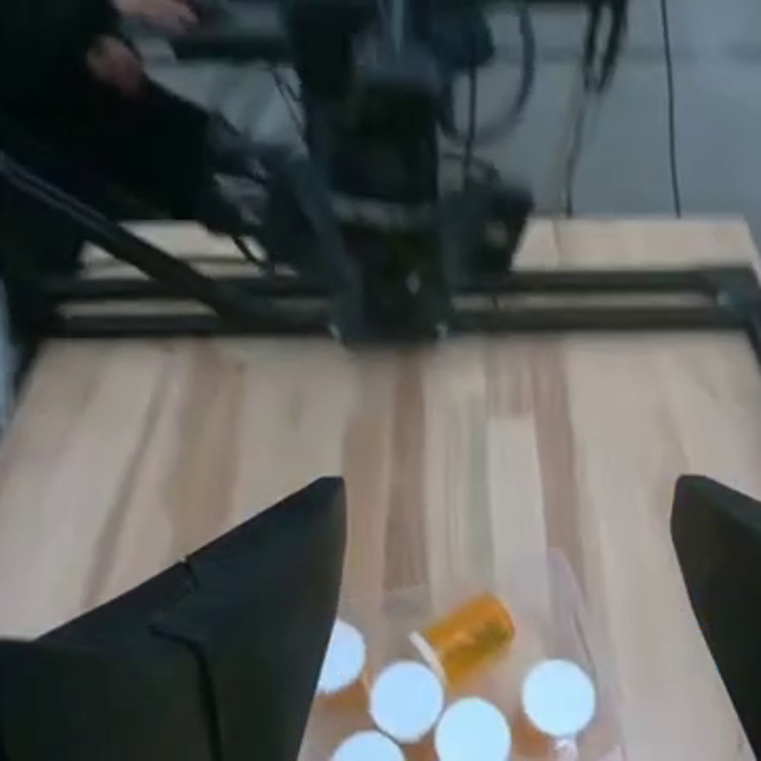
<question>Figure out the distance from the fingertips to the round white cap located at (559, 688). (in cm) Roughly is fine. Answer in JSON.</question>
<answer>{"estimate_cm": 35}</answer>
